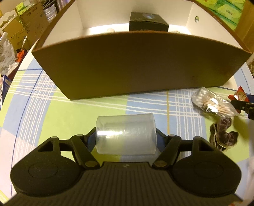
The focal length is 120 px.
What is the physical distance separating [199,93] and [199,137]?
0.365ft

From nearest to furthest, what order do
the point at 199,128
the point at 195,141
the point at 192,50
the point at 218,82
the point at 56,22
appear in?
the point at 195,141
the point at 192,50
the point at 56,22
the point at 199,128
the point at 218,82

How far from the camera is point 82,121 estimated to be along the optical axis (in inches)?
7.13

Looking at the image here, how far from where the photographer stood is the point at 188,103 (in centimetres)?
19.5

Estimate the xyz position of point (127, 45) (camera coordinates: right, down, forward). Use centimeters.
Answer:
(0.2, -5.5, 10.6)

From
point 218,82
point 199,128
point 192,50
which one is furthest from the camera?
point 218,82

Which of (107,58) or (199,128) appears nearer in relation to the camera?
(107,58)

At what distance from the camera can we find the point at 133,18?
196 mm

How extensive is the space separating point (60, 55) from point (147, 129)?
0.124 meters

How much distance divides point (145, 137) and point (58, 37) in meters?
0.195

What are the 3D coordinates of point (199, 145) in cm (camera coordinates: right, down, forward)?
(6.1, 3.7, 7.9)

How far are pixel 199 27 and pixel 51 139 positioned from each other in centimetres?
40.3

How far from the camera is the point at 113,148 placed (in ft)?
0.404

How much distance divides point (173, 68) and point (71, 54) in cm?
12.7

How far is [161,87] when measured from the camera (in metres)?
0.193

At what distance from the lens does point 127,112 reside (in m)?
0.188

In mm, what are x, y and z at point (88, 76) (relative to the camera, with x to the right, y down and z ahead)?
(-48, -31, 144)

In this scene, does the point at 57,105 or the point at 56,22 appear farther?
the point at 57,105

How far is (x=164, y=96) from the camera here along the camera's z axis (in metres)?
0.201

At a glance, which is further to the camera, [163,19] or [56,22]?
[163,19]

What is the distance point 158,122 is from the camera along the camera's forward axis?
18.0 cm

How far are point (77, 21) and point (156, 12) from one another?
22.1 cm

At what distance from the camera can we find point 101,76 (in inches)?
5.87
